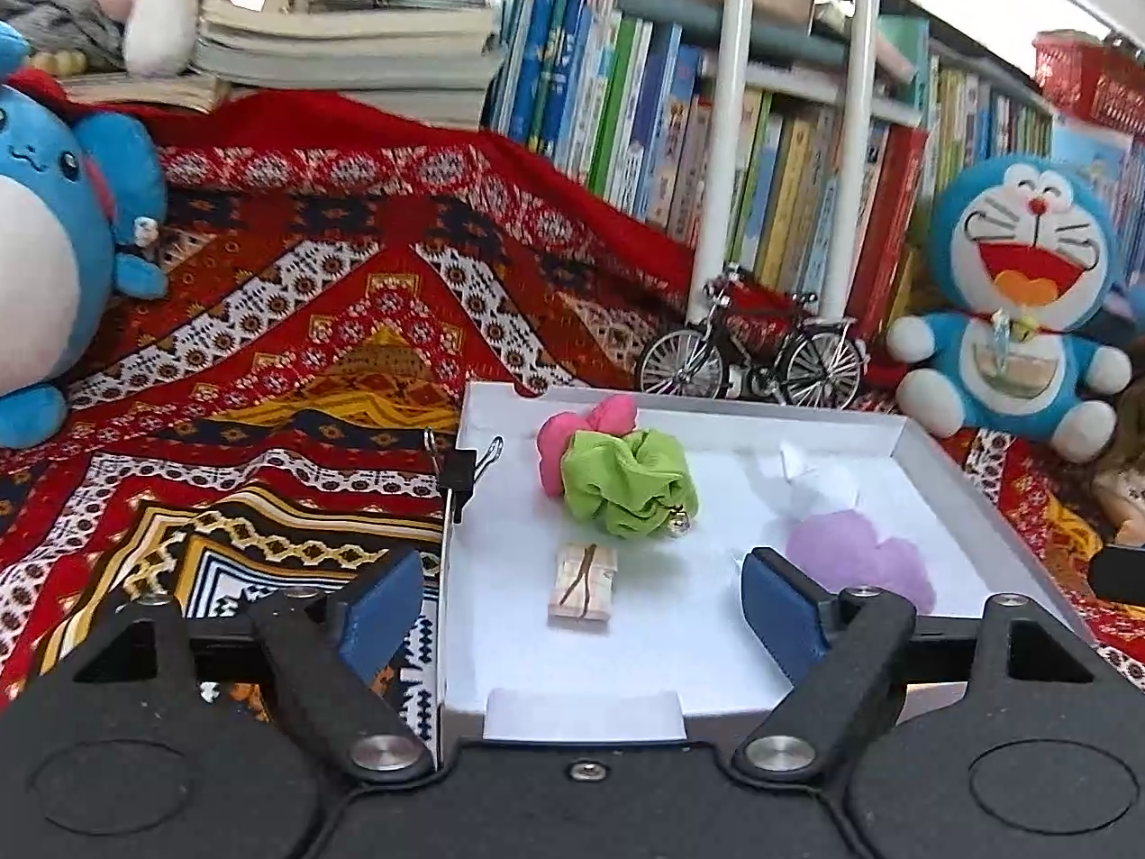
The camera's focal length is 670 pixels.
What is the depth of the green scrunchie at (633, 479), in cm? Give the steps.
True size: about 5.9 cm
Opposite edges: (564, 484), (692, 482)
Apparent size = sqrt((692 - 564)^2 + (484 - 482)^2) = 128 px
Distance from the camera = focal length * true size / apparent size = 670 * 5.9 / 128 = 30.9 cm
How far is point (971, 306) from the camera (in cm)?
48.3
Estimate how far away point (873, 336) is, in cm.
55.2
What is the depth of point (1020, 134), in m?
0.551
